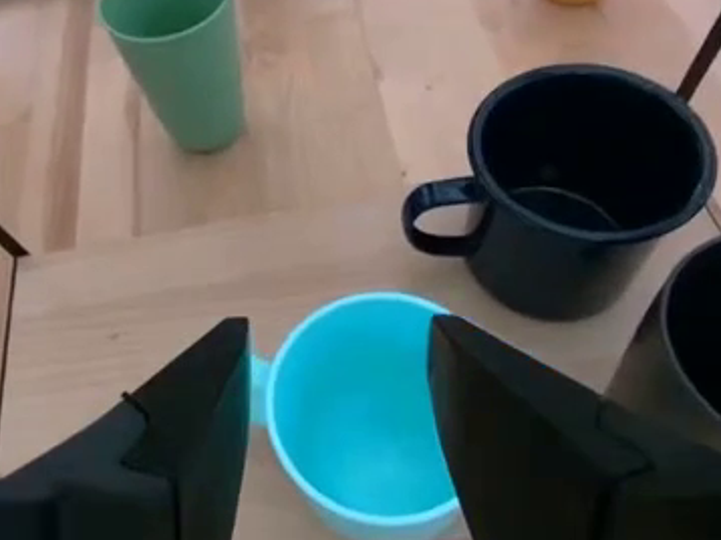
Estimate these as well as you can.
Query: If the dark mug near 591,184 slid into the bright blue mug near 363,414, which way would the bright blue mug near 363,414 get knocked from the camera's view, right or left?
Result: left
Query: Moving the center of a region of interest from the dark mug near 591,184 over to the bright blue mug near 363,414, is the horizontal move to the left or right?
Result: left
